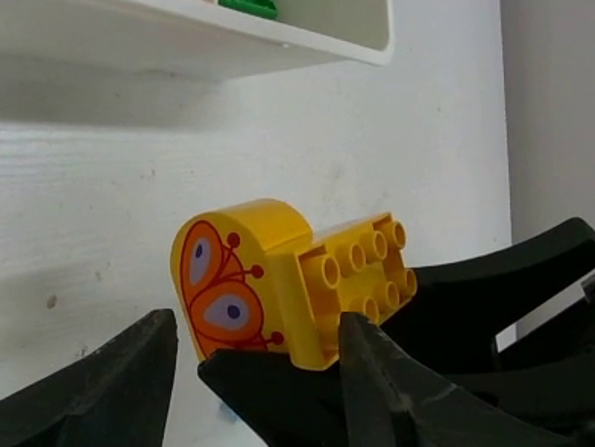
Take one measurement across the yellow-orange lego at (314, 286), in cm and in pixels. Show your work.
Actual span ≈ 7.8 cm
Edge pixels: (171, 272), (410, 296)
Span in pixels = √((410 - 171)² + (296 - 272)²) = 240 px
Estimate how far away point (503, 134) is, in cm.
65.0
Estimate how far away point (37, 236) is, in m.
0.24
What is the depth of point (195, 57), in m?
0.25
